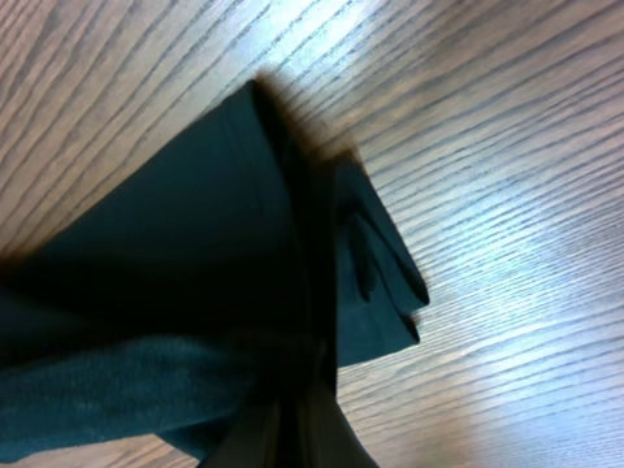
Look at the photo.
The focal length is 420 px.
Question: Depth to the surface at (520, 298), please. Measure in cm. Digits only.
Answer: 24.3

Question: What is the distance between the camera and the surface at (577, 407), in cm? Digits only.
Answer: 28.2

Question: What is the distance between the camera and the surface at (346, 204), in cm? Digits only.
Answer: 21.8

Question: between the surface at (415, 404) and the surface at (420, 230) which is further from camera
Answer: surface at (415, 404)

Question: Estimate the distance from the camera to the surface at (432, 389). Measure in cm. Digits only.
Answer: 29.4

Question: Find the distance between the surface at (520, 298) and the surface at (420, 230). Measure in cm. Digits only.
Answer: 7.2

